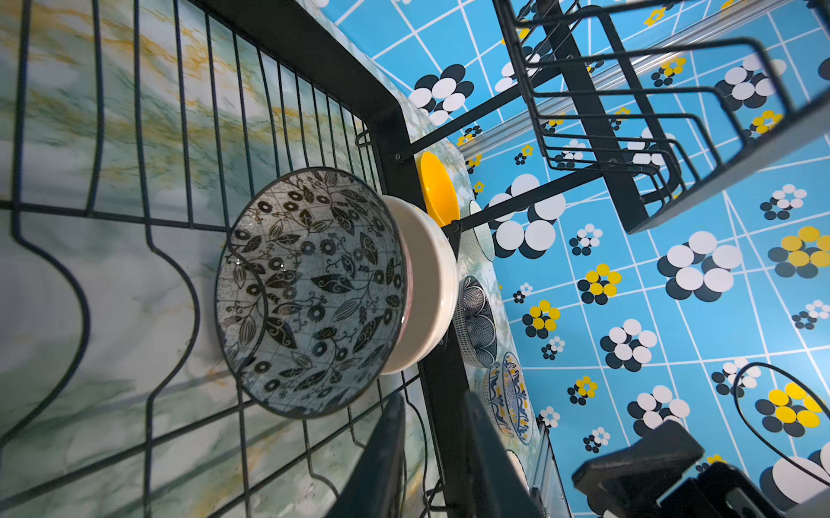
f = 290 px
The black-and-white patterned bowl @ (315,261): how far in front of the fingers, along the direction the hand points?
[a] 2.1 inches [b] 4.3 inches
[b]
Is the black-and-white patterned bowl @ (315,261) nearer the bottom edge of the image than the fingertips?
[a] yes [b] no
[b]
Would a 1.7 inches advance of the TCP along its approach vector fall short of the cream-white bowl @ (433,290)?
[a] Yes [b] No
[a]
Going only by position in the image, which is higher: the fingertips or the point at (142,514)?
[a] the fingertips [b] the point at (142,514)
[a]
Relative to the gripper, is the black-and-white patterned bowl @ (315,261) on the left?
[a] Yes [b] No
[a]
